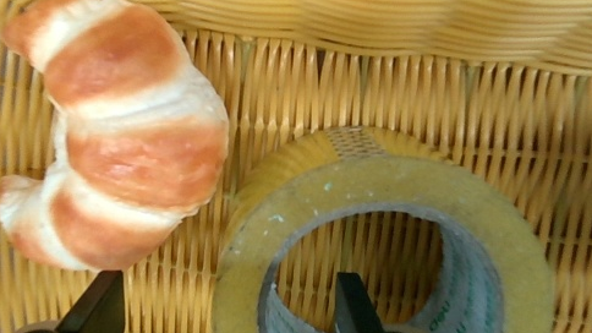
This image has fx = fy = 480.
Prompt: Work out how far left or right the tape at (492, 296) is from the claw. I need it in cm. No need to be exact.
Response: right: 9 cm

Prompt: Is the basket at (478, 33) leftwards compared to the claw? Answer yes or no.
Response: no

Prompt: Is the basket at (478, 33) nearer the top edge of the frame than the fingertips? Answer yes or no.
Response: yes

